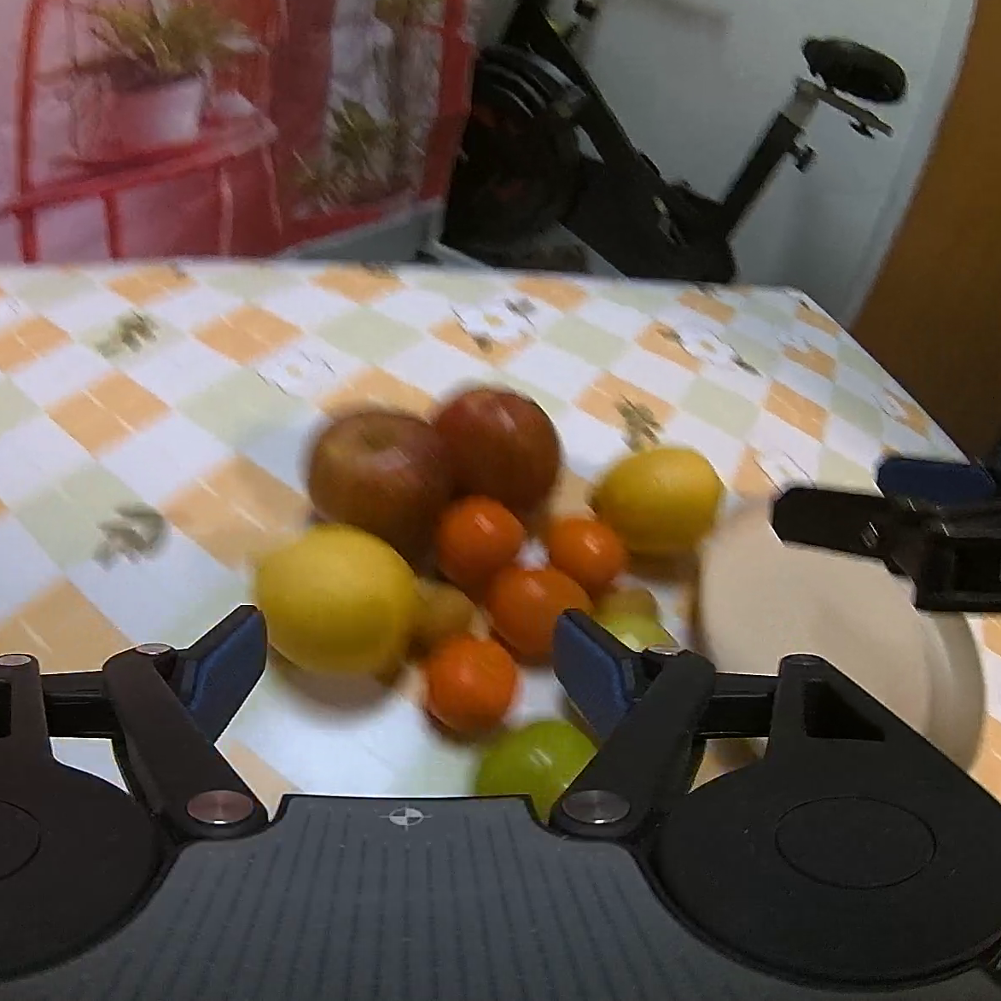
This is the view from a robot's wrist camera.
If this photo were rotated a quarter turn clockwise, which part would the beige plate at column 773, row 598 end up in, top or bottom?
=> bottom
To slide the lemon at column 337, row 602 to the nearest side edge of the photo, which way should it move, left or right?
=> left
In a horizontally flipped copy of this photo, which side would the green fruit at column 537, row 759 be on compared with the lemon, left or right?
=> left
